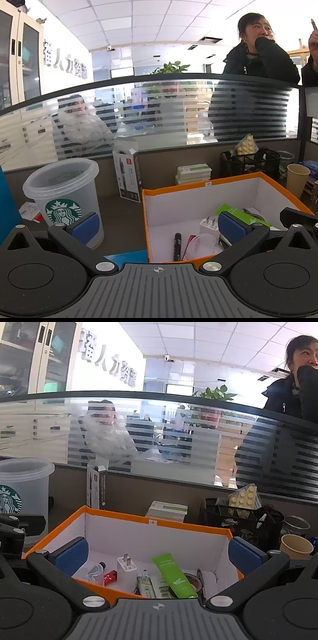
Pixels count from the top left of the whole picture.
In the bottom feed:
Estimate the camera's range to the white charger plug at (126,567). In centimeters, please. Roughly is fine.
32 cm
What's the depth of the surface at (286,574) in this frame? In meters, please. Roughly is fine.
0.07 m
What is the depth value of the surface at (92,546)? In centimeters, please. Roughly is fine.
44 cm
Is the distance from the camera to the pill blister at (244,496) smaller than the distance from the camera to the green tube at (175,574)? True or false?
false
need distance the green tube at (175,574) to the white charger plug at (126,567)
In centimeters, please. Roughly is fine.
8 cm
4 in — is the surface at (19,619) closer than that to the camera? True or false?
true
